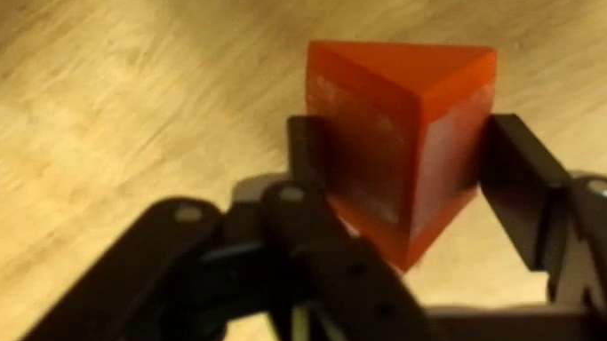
Query: Where along the depth axis is the red wedge near [366, 144], counting from the camera in inches? Leave out the unit.
Result: 6.1
Query: how far away is the spot at pixel [260, 127] from the camera in this shot
In inches, please. Leave out the unit.
Result: 9.1
Query: Is the spot at pixel [443, 277] farther from the camera than the spot at pixel [547, 326], or is it the other way around?
Result: spot at pixel [443, 277]
